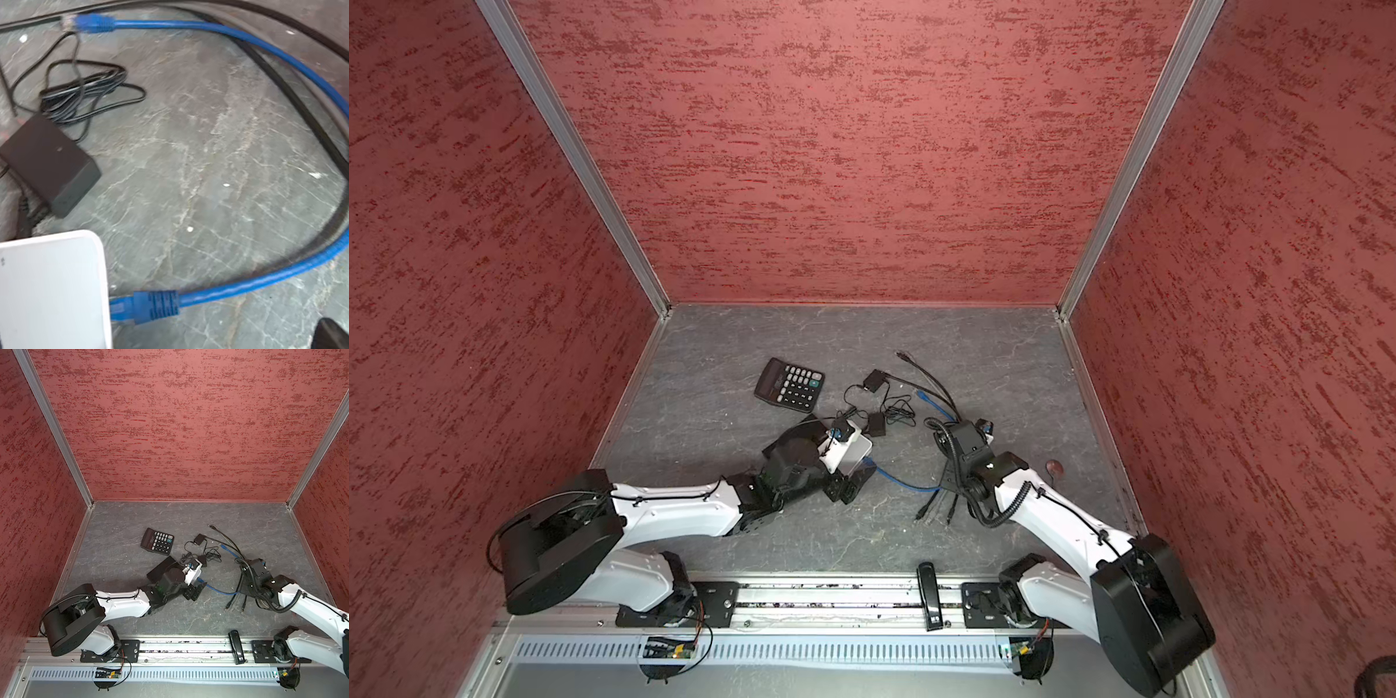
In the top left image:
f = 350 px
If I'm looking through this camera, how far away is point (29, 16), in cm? 29.3 centimeters from the camera.
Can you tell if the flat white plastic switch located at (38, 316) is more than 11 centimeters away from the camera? yes
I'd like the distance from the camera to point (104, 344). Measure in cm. 16.0 centimeters.
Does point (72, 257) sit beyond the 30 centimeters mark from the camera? no
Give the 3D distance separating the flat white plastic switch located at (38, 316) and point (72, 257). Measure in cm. My estimate is 2.8 centimeters.
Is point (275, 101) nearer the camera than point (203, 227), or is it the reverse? Looks like point (203, 227).
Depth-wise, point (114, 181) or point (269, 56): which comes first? Pretty sure it's point (114, 181).
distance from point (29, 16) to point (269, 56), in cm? Just about 21.1 centimeters.
